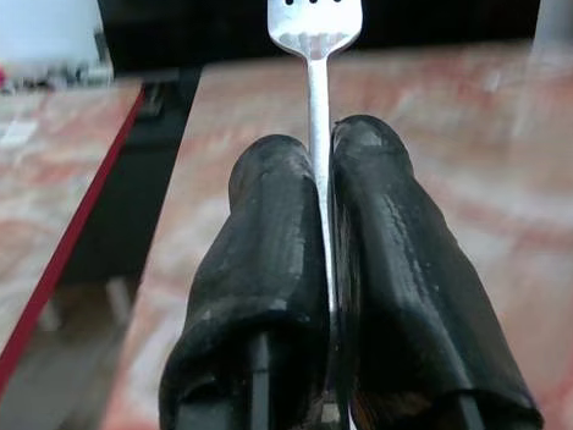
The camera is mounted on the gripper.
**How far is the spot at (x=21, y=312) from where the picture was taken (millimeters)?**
334 millimeters

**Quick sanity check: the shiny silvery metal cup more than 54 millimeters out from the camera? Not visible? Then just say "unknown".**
unknown

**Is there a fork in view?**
Yes

